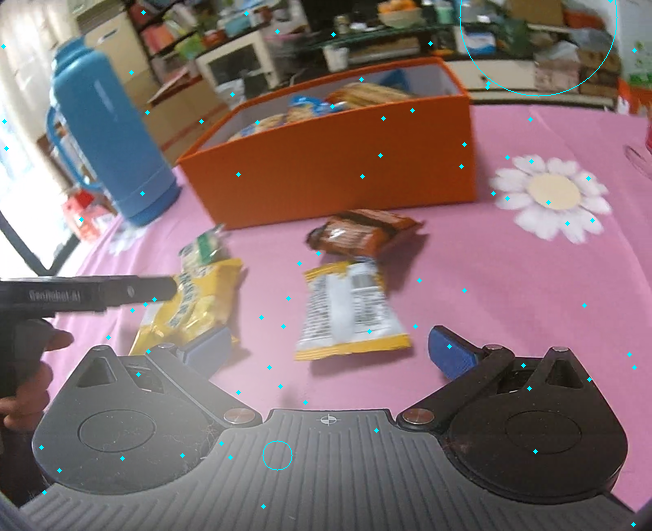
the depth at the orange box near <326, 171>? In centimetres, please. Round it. It's roughly 26 cm from the lens.
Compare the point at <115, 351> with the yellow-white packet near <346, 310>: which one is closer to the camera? The yellow-white packet near <346, 310> is nearer the lens.
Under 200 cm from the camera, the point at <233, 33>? Yes
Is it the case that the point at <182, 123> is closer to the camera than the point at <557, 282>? No
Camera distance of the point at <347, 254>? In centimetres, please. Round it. Close to 22 cm.
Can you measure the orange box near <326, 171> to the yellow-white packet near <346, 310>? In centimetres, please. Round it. Close to 13 cm.
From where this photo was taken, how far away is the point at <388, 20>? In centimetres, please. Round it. Around 115 cm.
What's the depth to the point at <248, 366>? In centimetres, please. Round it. About 21 cm.
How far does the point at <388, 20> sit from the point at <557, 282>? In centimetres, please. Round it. 153 cm
